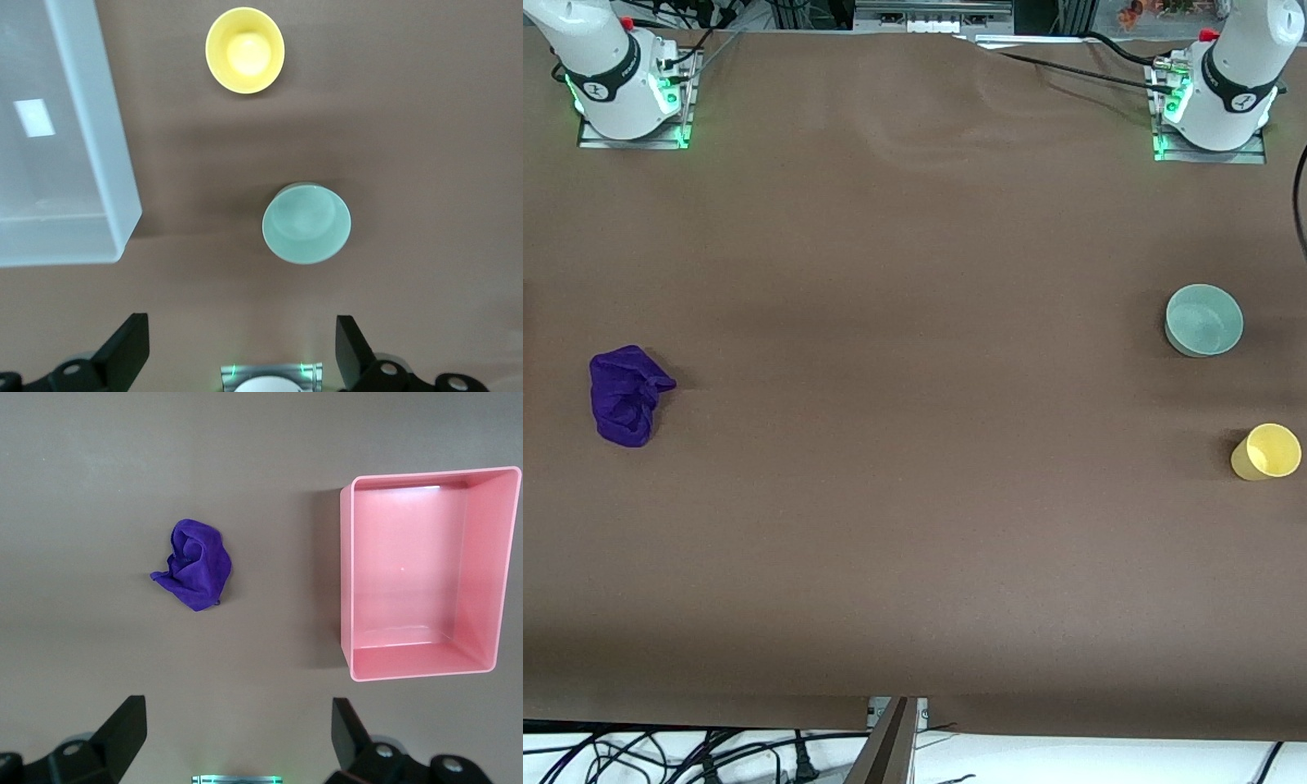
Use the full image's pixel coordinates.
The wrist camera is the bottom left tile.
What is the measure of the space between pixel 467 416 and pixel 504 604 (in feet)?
1.117

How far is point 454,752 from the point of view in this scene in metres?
0.667

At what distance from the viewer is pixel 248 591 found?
0.576 metres

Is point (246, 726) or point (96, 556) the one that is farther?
point (246, 726)

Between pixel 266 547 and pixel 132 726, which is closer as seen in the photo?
pixel 132 726

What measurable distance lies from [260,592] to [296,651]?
135mm

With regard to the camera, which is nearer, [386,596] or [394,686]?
[386,596]

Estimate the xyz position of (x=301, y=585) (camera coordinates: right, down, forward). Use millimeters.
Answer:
(69, -8, 574)

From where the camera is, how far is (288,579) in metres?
0.571

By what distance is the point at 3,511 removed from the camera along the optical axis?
53.4 centimetres

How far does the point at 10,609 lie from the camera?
577 mm

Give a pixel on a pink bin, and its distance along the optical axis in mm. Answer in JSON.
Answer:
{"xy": [346, 579], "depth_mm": 514}

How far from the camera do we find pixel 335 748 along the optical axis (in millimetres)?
141

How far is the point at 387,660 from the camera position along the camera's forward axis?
0.553 m

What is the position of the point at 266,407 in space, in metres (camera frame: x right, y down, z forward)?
(0.005, -0.290, 0.501)

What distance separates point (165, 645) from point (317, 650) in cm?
29.0

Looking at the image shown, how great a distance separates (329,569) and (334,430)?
0.230 meters

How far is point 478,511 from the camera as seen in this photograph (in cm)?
52.0
